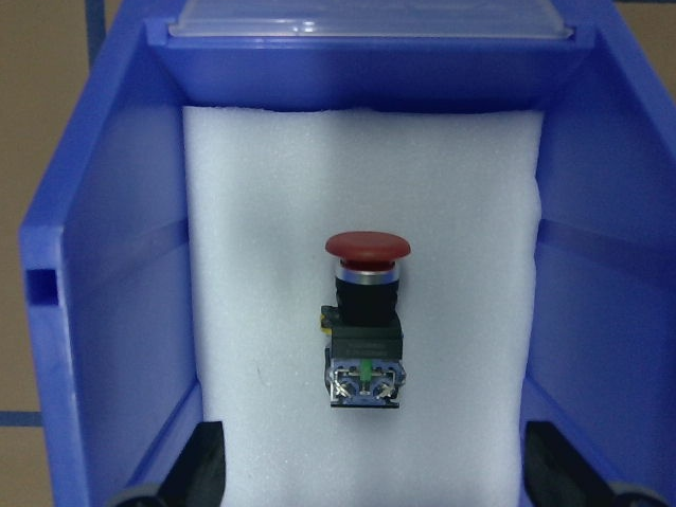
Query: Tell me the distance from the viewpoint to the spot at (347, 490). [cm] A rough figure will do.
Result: The depth is 26 centimeters.
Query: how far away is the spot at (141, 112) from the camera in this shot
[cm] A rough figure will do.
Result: It's roughly 19 centimeters from the lens.
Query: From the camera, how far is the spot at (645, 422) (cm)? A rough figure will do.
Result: About 16 centimeters from the camera.
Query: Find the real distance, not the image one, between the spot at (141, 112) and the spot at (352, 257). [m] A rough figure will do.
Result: Around 0.10 meters.
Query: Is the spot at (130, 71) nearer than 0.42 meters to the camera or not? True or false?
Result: true
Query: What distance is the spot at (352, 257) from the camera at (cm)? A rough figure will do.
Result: 21 centimeters.
